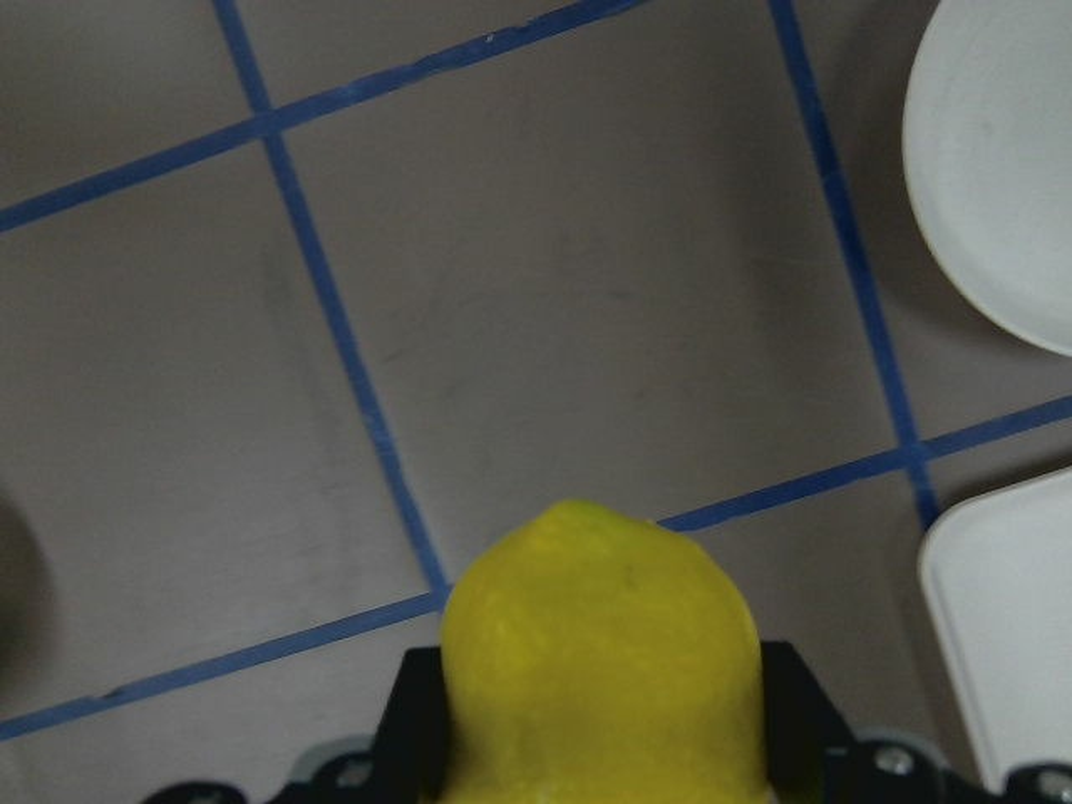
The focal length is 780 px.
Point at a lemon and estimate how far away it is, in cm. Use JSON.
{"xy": [605, 669], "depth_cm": 13.2}
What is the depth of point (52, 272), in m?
0.369
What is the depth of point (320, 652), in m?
0.394
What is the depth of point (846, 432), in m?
0.371
